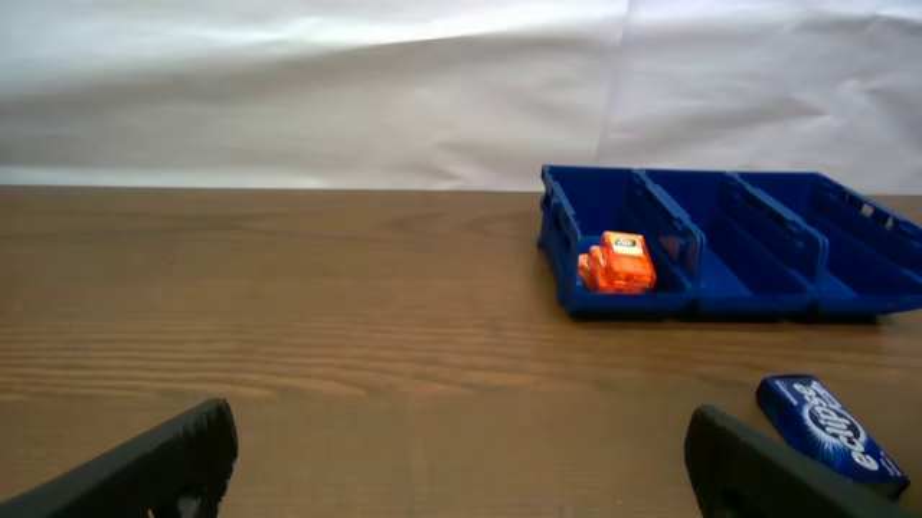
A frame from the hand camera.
[request] How far do the arm's fingertips sit from the orange candy?
[reply] 329 millimeters
[request] How far is it, along the gripper's heading, from the fingertips to the blue candy pack?
[reply] 145 millimeters
[request] Should the end effector go left or right so it's aligned with the blue candy pack?
[reply] Right
